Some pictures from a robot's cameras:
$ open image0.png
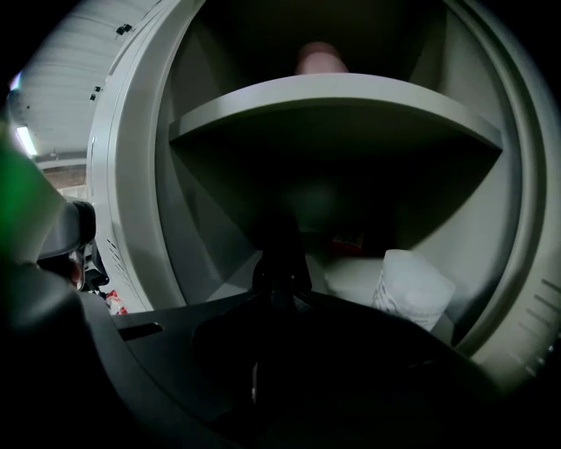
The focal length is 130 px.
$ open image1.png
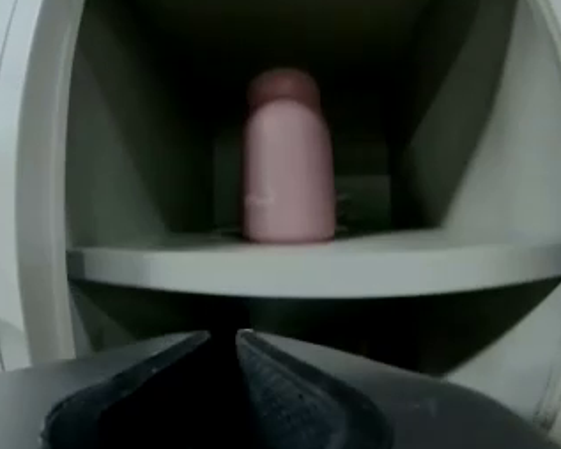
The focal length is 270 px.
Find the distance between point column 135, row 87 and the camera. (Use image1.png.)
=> Roughly 0.215 metres from the viewpoint.
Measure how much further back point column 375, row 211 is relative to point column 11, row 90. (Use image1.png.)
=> Approximately 0.393 metres.
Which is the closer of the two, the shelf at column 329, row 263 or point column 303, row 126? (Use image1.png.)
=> It's the shelf at column 329, row 263.
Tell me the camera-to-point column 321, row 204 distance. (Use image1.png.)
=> Somewhere near 0.199 metres.
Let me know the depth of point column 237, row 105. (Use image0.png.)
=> 0.070 metres, roughly.
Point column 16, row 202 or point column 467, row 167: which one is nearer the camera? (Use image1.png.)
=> Pretty sure it's point column 16, row 202.
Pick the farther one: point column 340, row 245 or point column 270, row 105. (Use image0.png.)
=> Point column 340, row 245, it's more distant.
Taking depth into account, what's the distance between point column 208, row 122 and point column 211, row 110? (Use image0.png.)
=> About 0.009 metres, straight-line.
